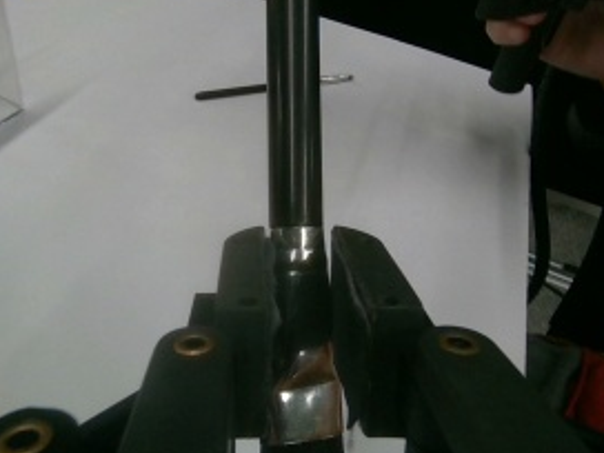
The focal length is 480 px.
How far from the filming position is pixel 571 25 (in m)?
0.305

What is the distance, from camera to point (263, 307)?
73 millimetres

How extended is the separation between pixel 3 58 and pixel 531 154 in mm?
393

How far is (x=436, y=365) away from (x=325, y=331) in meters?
0.026

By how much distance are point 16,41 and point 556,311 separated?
0.576m

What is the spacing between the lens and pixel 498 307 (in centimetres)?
28.3

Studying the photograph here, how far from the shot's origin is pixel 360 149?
1.195ft

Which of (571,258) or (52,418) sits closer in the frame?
(52,418)

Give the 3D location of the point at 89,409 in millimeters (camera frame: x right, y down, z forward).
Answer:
(-86, 74, 186)

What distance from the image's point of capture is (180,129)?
333 millimetres

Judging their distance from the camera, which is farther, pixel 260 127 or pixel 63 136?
pixel 260 127

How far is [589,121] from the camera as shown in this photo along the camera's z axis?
1.309 ft

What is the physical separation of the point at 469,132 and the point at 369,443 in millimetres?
295

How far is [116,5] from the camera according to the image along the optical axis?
0.447m

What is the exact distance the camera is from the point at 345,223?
0.304 metres

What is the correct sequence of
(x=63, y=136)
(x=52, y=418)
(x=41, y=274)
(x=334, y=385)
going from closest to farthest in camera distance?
1. (x=52, y=418)
2. (x=334, y=385)
3. (x=41, y=274)
4. (x=63, y=136)

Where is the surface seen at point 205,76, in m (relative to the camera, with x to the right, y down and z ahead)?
(-0.079, -0.122, 0.389)

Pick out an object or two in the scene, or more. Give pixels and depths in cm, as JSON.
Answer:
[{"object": "pen", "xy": [232, 92], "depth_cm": 37.5}]
